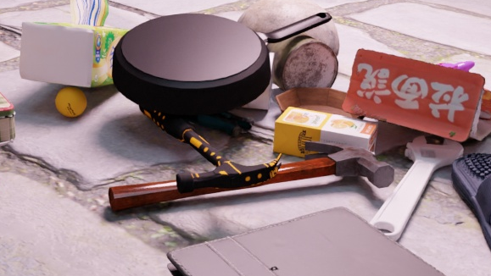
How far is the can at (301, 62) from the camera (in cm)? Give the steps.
Edges: (273, 62), (338, 62)
True size parallel to the image plane ≈ 9.5 cm
Size in the image = 338 - 273 = 65 px
Focal length ≈ 780 px
Depth = focal length × true size / size in the image = 780 × 9.5 / 65 = 114.0 cm
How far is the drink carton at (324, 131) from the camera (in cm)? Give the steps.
Edges: (274, 128), (374, 144)
True size parallel to the image plane ≈ 12.4 cm
Size in the image = √((374 - 274)² + (144 - 128)²) = 101 px
Depth = focal length × true size / size in the image = 780 × 12.4 / 101 = 95.8 cm
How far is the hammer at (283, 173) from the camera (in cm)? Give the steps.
Edges: (109, 191), (390, 166)
True size parallel to the image plane ≈ 30.7 cm
Size in the image = √((390 - 109)² + (191 - 166)²) = 282 px
Depth = focal length × true size / size in the image = 780 × 30.7 / 282 = 84.9 cm
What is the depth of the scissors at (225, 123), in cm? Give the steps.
Edges: (198, 115), (269, 139)
True size parallel to the image plane ≈ 9.9 cm
Size in the image = √((269 - 198)² + (139 - 115)²) = 75 px
Depth = focal length × true size / size in the image = 780 × 9.9 / 75 = 103.0 cm
